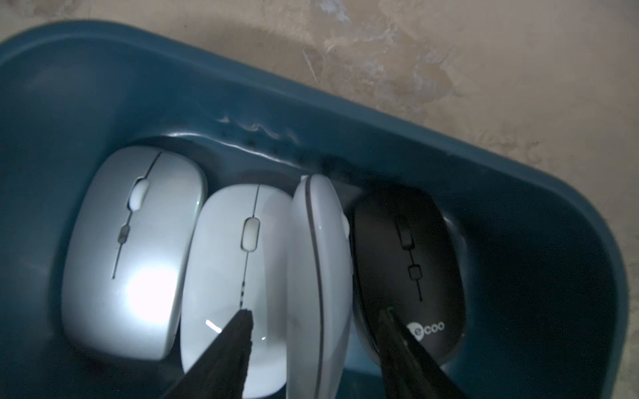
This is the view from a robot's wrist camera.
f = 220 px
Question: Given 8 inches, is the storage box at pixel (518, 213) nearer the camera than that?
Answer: yep

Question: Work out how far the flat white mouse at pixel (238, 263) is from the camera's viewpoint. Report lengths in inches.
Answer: 4.4 inches

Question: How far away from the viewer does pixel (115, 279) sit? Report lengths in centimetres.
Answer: 11.0 centimetres

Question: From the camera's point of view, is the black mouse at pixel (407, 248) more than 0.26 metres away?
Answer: nope

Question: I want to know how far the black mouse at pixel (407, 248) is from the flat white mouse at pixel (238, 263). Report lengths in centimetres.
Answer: 8.8 centimetres

